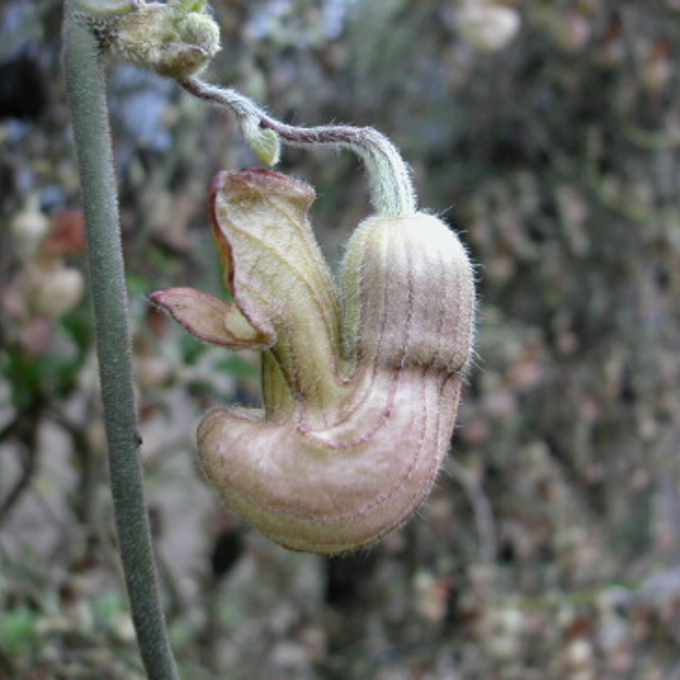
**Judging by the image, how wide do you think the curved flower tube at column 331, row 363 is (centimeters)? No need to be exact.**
3 cm

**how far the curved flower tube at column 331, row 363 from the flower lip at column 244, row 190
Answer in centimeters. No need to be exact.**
2 cm

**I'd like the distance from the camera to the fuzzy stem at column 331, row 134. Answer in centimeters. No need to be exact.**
14 cm

